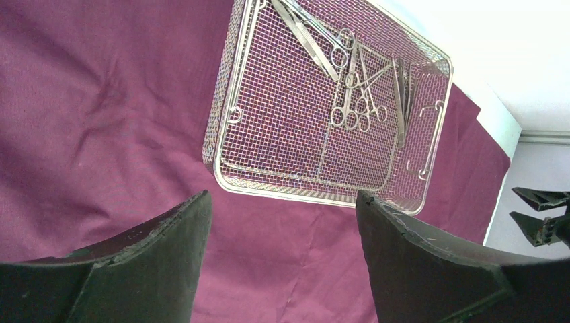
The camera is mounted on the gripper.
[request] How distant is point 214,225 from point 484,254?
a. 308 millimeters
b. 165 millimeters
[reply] a.
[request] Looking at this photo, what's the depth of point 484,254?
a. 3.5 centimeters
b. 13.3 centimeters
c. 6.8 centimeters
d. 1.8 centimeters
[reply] c.
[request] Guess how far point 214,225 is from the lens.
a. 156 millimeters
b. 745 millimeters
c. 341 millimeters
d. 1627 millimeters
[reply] c.
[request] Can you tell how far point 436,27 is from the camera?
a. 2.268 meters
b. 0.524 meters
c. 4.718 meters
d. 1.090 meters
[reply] b.
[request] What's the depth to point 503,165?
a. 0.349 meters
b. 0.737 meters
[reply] b.
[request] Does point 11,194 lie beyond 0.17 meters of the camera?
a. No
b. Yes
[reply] b.
